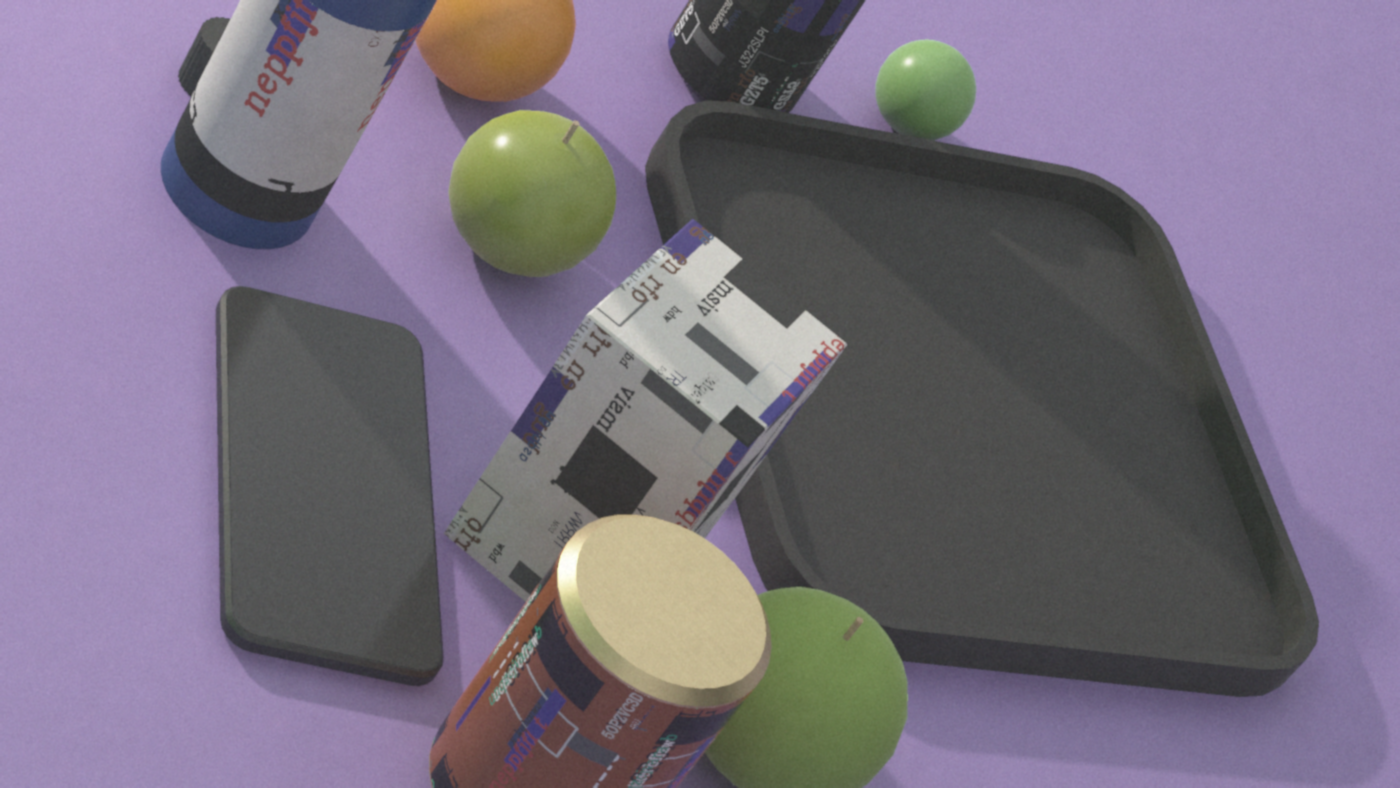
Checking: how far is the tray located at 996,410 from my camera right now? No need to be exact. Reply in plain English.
The tray located at 996,410 sits about 1.4m away.
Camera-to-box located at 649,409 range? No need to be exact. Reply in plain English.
It's 1.2m away.
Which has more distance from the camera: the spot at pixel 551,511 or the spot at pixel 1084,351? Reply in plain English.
The spot at pixel 1084,351 sits farther back.
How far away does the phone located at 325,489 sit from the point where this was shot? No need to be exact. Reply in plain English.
Roughly 1.2m.
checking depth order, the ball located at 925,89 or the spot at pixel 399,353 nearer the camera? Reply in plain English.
Closer: the spot at pixel 399,353
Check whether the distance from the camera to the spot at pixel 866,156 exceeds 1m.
Yes
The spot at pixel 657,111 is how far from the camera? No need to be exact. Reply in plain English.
Approximately 1.4m.
